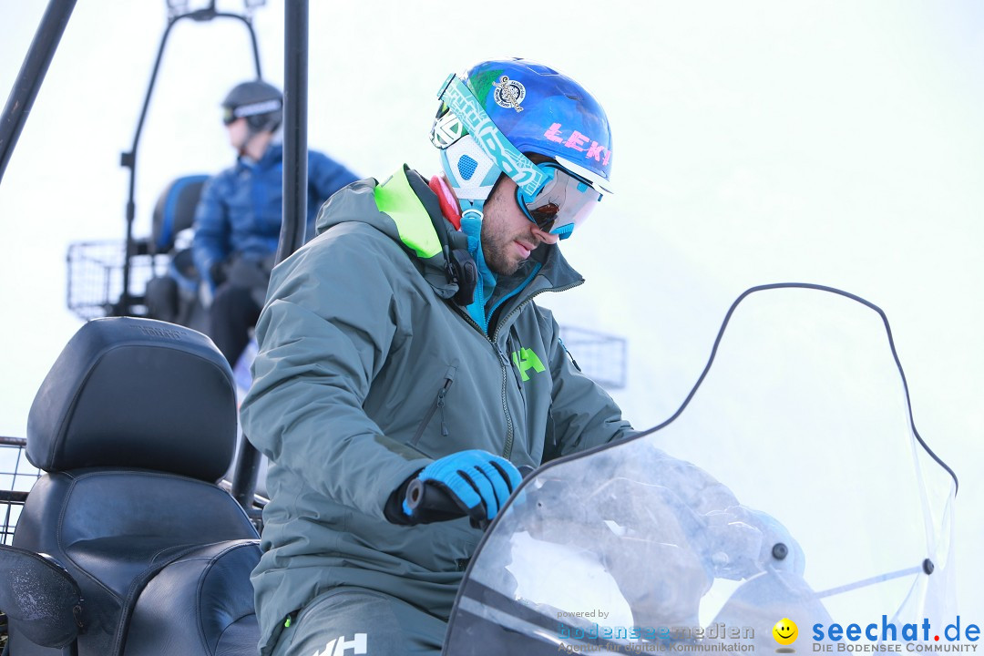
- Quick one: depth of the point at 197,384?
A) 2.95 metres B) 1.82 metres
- A
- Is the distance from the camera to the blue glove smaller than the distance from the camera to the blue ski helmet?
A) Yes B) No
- A
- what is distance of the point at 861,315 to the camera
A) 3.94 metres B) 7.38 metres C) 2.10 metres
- C
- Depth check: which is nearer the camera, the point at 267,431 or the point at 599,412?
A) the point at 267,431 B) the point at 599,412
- A
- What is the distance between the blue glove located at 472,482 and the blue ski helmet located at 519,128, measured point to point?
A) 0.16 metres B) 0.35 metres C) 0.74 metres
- C
